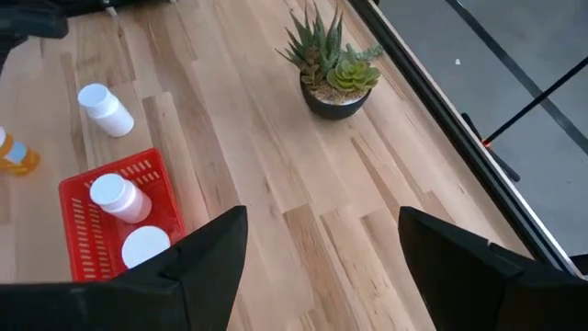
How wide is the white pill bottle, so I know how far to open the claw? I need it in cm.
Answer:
That'd be about 4.1cm.
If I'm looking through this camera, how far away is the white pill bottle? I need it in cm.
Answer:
The depth is 37.5cm.
